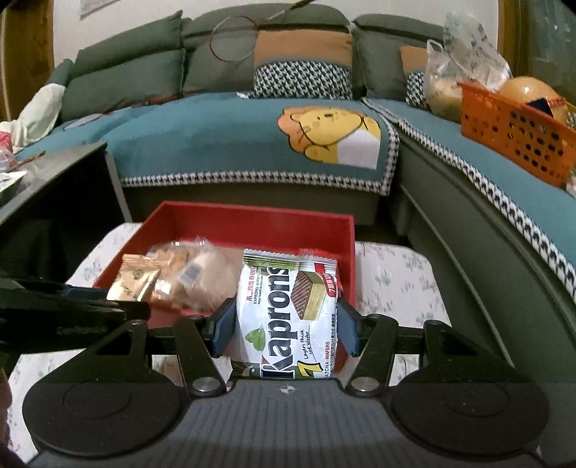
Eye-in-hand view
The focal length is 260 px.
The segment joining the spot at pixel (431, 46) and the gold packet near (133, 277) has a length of ninety-nine centimetres.
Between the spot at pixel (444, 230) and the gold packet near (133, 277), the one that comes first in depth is the gold packet near (133, 277).
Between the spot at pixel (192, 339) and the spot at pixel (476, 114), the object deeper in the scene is the spot at pixel (476, 114).
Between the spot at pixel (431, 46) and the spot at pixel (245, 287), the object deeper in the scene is the spot at pixel (431, 46).
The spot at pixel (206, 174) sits fifty-seven centimetres from the camera.
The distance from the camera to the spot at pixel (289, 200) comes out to sixty-two centimetres.
